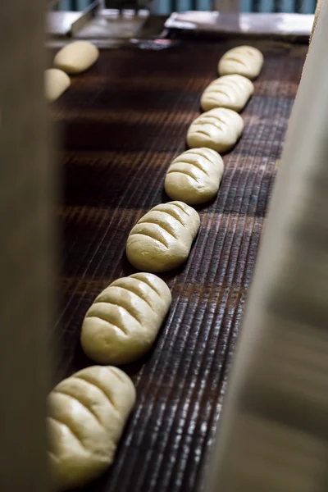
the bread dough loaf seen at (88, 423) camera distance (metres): 1.3
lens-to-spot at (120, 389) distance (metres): 1.3
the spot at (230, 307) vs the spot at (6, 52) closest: spot at (6, 52)
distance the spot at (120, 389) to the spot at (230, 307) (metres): 0.3
